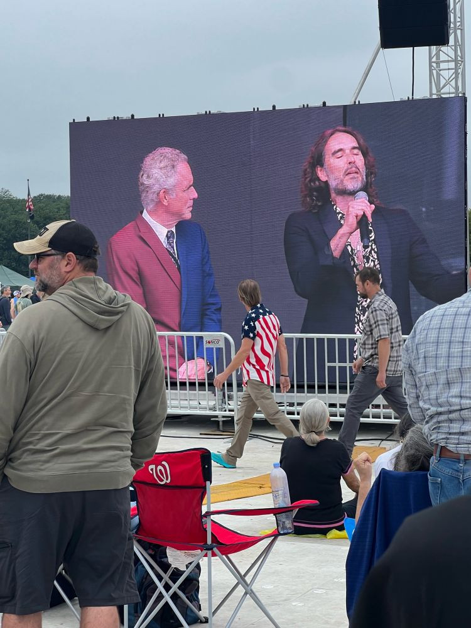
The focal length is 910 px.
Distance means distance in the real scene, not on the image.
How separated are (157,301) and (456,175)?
13.5ft

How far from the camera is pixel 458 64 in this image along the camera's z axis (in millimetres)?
15641

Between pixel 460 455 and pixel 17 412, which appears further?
pixel 460 455

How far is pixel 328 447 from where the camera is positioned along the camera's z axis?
6.28 meters

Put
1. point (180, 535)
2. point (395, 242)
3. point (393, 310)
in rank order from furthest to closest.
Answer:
point (395, 242) → point (393, 310) → point (180, 535)

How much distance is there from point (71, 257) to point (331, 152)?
8.11 meters

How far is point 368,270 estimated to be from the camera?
8.33 meters

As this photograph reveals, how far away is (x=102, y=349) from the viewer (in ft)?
11.0

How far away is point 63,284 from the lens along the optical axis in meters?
3.53

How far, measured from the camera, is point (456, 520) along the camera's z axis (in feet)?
4.13

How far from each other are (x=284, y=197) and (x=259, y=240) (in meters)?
0.63

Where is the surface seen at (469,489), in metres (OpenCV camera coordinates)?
(0.96, 0.72, 3.71)

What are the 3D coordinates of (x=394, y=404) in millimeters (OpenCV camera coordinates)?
(1515, 861, 8672)

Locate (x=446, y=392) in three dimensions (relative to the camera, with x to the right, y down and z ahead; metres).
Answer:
(0.89, 0.33, 3.83)

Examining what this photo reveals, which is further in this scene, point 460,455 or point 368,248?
point 368,248

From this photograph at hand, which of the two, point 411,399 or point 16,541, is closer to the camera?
point 16,541

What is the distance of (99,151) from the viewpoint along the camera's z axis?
40.4 feet

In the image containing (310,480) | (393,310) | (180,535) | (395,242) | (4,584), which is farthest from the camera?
(395,242)

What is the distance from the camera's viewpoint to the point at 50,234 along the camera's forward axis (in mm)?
3514

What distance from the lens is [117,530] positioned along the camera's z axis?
11.0ft

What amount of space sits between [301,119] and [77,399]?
869 centimetres

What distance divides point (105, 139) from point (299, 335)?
3837mm

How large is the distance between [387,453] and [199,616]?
1.33 metres
